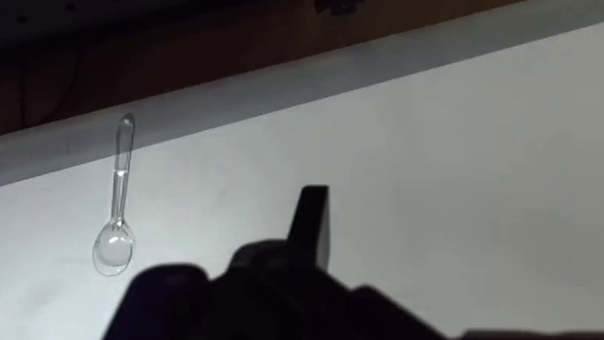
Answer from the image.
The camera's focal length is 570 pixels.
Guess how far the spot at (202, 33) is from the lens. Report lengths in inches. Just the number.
43.6
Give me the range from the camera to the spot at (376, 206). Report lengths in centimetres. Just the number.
47.3
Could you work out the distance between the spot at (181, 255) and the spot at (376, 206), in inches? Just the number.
6.2
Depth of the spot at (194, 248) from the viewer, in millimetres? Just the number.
462
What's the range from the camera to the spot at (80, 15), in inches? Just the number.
18.0
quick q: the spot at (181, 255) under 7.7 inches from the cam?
No.
